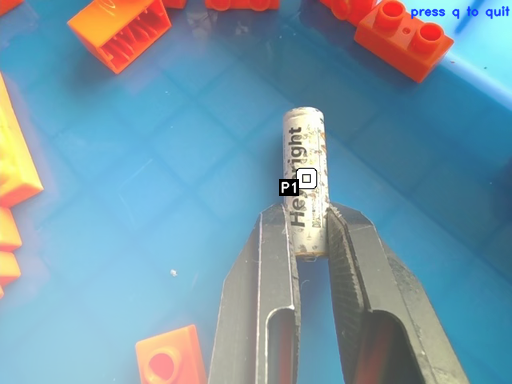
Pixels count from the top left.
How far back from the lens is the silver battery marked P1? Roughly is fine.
In this image, the depth of the silver battery marked P1 is roughly 10 cm.
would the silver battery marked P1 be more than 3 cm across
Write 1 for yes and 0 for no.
0
